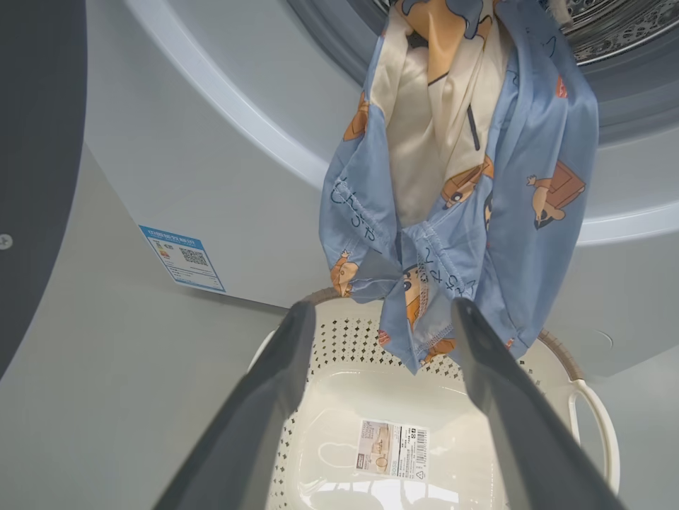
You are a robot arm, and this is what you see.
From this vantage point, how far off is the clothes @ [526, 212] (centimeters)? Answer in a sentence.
The clothes @ [526, 212] sits 21.3 cm from the camera.
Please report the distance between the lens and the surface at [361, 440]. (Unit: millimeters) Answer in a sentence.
The surface at [361, 440] sits 365 mm from the camera.
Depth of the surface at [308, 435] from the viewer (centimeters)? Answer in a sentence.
Relative to the camera, the surface at [308, 435] sits at a depth of 35.9 cm.
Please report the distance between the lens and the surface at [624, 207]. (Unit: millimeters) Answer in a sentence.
The distance from the camera to the surface at [624, 207] is 234 mm.
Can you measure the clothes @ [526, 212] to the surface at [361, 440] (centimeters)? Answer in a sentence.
The 3D distance between the clothes @ [526, 212] and the surface at [361, 440] comes to 29.0 cm.
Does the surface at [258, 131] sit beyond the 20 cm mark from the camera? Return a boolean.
true
